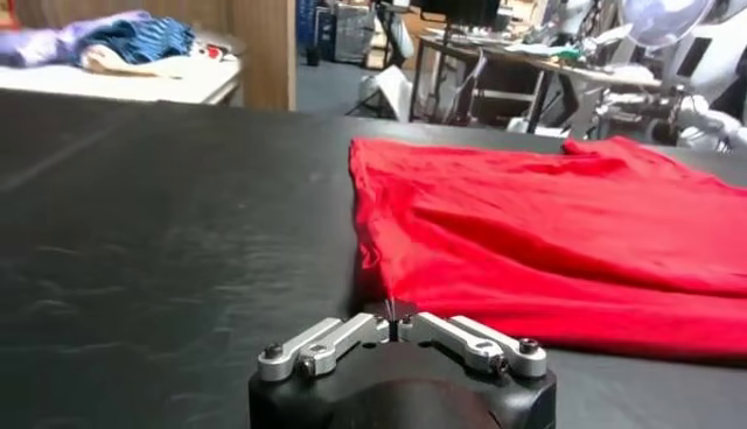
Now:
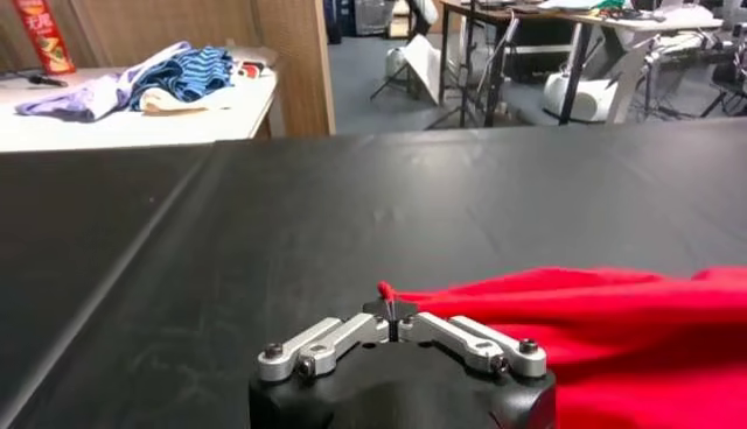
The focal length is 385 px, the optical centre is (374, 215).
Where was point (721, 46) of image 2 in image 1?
[659, 103]
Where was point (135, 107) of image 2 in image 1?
[77, 63]
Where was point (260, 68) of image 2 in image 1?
[224, 52]
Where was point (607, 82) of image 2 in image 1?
[562, 129]
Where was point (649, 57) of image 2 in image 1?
[599, 110]
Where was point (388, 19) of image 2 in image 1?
[366, 48]
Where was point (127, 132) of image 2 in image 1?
[62, 84]
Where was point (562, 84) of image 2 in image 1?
[522, 127]
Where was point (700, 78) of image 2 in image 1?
[642, 140]
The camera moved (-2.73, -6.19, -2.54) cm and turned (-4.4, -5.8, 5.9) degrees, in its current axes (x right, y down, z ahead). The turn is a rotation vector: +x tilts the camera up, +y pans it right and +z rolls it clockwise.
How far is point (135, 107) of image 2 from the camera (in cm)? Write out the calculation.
Match in image 1: (77, 63)
Lens distortion: small
Corrected for the turn = (77, 63) rotated by (4.4, 5.8, -5.9) degrees = (113, 69)
Parallax in y = 69 − 107 = -38 px
Pixels from centre = 69 − 215 = -146 px
Depth = (focal length × move down − pixels from centre × move ahead) ÷ parallax = (385 × (-6.19) − (-146) × (-2.54)) ÷ (-38) = (-2383.15 − 370.84) ÷ (-38) = -2753.99 ÷ (-38) = 72.5 cm
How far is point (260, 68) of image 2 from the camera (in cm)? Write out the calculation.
Match in image 1: (224, 52)
Lens distortion: small
Corrected for the turn = (224, 52) rotated by (4.4, 5.8, -5.9) degrees = (246, 37)
Parallax in y = 37 − 68 = -31 px
Pixels from centre = 37 − 215 = -178 px
Depth = (focal length × move down − pixels from centre × move ahead) ÷ parallax = (385 × (-6.19) − (-178) × (-2.54)) ÷ (-31) = (-2383.15 − 452.12) ÷ (-31) = -2835.27 ÷ (-31) = 91.5 cm
